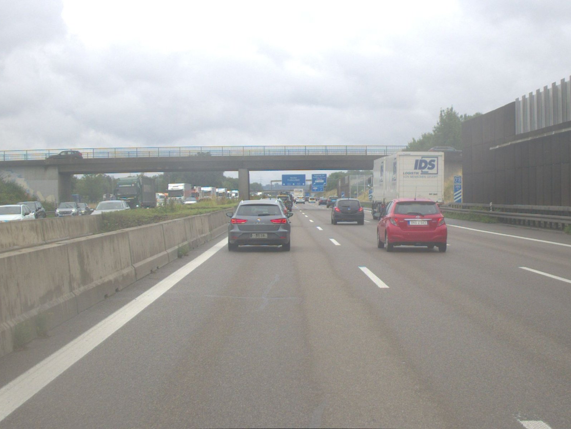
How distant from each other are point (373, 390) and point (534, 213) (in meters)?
55.8

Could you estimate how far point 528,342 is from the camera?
42.3 ft

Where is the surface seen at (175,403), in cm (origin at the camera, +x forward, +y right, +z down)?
(902, -81, 138)

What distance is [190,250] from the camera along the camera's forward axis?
29931mm

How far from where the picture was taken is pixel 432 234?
32155 millimetres

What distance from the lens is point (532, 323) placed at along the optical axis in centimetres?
1483

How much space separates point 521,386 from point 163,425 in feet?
10.4

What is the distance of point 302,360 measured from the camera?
1131 centimetres

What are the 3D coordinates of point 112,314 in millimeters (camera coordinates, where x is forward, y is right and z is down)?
(15458, -2178, 1258)

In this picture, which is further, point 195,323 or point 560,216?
point 560,216

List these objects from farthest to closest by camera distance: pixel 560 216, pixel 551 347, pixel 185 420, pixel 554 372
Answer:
pixel 560 216, pixel 551 347, pixel 554 372, pixel 185 420

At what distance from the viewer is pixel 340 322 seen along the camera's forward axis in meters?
14.8

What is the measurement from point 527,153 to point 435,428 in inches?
2595

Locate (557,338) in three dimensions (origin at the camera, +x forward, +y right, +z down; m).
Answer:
(13.20, 2.94, 1.32)

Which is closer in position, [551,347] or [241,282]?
[551,347]

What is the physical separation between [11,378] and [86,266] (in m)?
5.98

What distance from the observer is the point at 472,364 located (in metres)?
11.2

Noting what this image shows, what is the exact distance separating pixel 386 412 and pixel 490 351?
3.50 meters

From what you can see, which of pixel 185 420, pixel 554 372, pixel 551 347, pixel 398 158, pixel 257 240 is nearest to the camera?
pixel 185 420

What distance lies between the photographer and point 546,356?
38.4ft

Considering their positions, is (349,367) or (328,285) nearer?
(349,367)

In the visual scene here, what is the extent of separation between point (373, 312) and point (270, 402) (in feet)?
22.7

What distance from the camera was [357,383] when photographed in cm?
997
